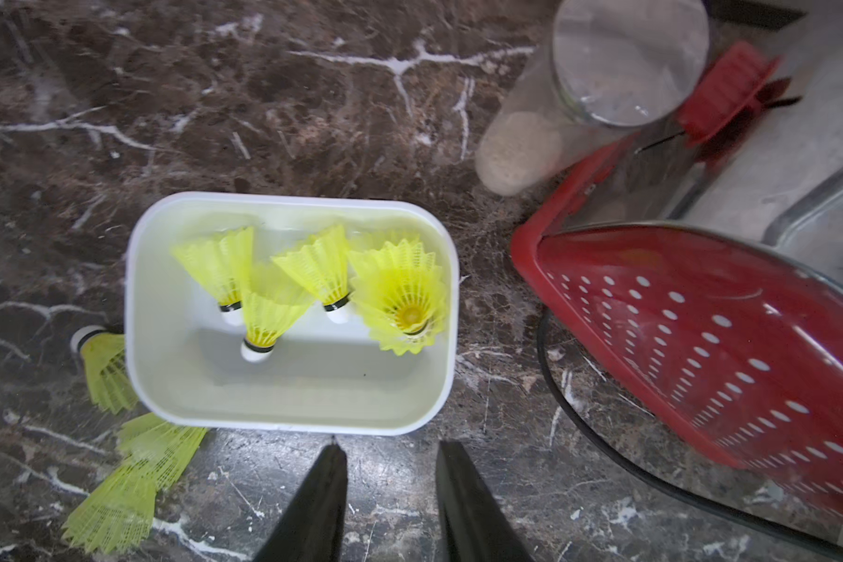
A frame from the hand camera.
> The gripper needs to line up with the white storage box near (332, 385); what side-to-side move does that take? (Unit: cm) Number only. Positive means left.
+5.8
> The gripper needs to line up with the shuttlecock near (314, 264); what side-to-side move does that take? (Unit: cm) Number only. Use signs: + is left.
+6.2
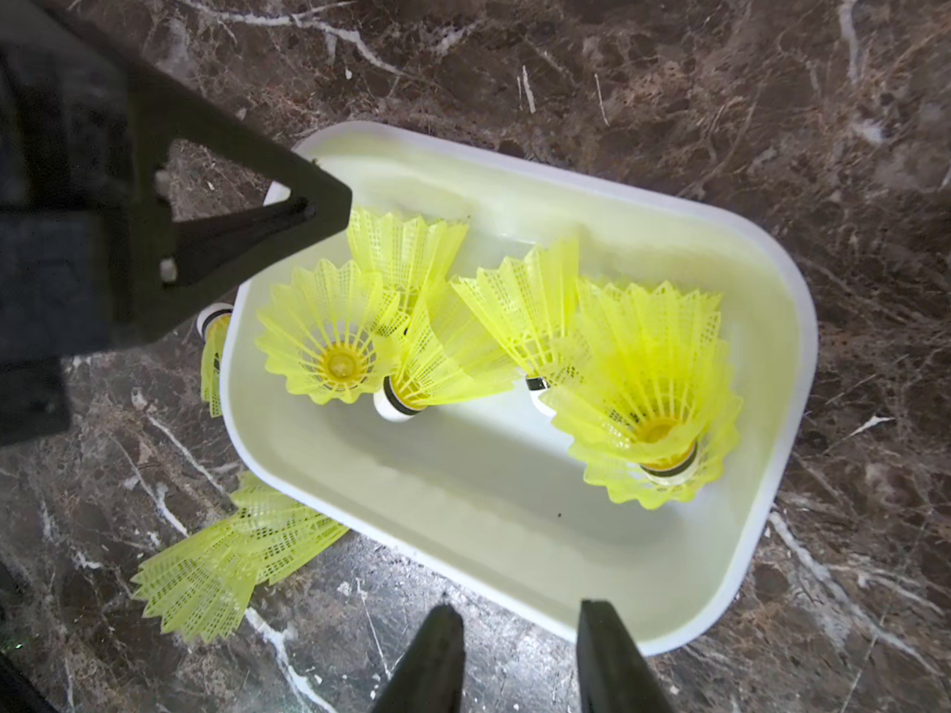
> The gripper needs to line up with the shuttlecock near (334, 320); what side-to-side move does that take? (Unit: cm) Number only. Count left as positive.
+9.6
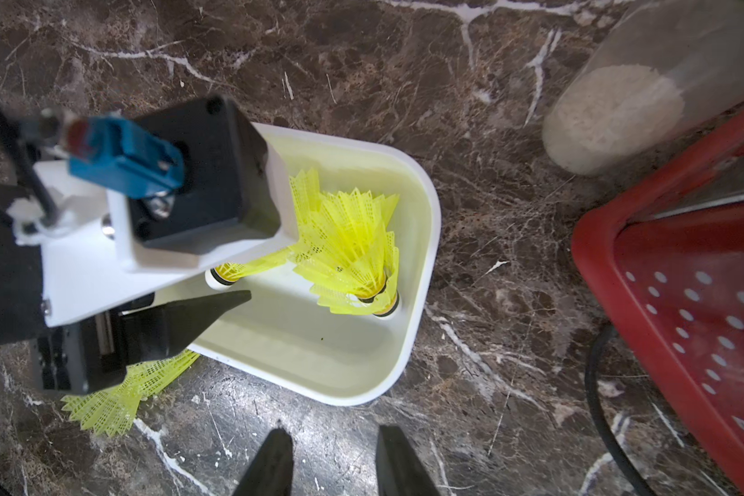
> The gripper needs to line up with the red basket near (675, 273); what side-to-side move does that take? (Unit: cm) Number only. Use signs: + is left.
-16.4
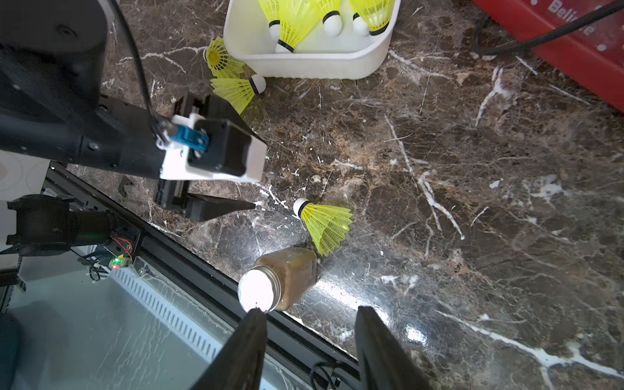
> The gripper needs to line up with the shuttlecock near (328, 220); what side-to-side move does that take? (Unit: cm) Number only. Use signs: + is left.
-1.9
